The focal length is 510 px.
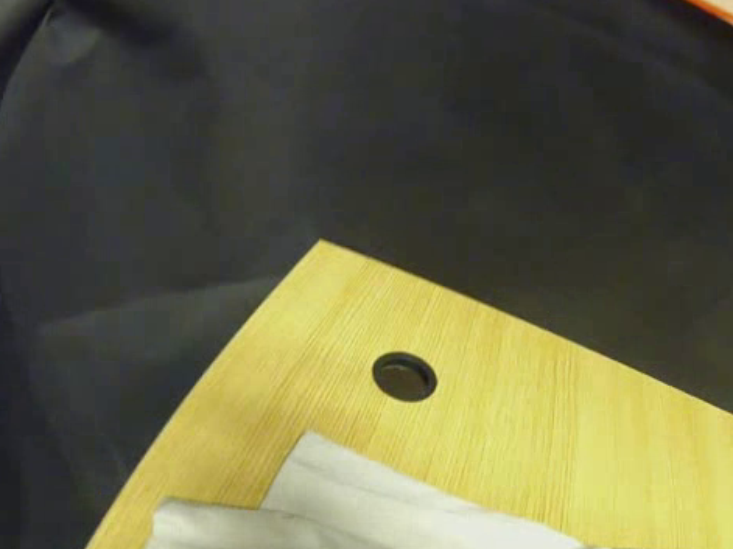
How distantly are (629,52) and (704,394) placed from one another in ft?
1.27

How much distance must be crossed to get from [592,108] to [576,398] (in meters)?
0.29

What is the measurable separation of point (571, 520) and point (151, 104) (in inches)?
19.47

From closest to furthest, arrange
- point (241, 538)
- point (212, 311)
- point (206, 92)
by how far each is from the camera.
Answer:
point (241, 538) < point (206, 92) < point (212, 311)

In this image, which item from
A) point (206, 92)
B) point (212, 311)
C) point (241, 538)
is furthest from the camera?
point (212, 311)

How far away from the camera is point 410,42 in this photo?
12.69 inches

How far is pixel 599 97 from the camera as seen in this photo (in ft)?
0.96

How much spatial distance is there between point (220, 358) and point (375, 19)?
0.31 metres

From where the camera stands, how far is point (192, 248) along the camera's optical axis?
0.46 meters

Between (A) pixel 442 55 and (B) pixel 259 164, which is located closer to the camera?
(A) pixel 442 55

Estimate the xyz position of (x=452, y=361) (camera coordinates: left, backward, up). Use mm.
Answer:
(-76, -430, -87)

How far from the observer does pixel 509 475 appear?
333mm

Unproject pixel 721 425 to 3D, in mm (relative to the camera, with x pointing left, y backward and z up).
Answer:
(-378, -411, -168)

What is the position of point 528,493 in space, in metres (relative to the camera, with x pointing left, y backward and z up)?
(-0.117, -0.319, -0.183)

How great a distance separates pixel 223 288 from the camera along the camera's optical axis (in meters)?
0.50

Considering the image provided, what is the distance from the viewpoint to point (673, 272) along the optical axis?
0.35 m

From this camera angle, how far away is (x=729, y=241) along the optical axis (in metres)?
0.31

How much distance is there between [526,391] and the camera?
41.5cm

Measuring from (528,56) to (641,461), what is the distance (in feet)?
1.27

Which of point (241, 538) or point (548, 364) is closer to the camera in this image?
point (241, 538)

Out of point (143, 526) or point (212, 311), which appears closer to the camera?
point (143, 526)

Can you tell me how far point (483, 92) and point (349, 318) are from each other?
25.2 cm

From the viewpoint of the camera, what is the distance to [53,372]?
45.8 cm
